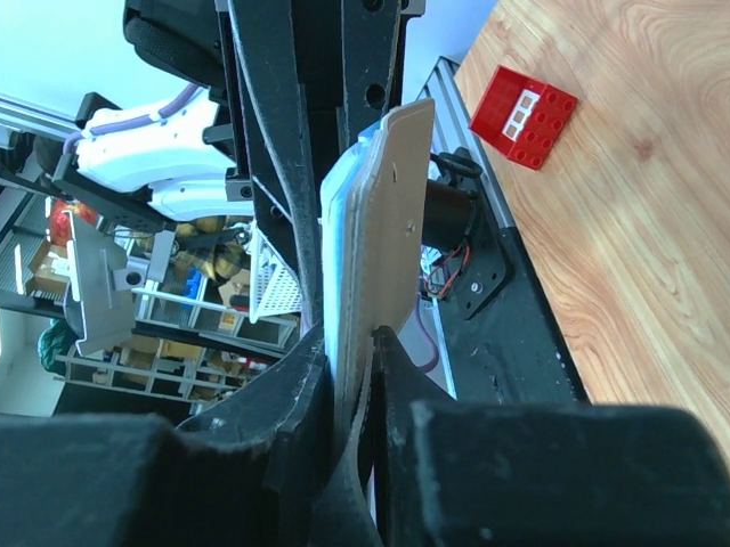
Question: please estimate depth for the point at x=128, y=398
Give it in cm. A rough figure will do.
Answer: 461 cm.

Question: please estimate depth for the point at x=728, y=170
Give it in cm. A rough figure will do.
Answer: 25 cm.

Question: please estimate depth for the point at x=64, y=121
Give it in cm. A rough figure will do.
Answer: 70 cm.

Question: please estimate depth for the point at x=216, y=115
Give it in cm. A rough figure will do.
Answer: 34 cm.

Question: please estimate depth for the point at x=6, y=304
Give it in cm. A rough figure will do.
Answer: 420 cm.

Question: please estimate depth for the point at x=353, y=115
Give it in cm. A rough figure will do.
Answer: 17 cm.

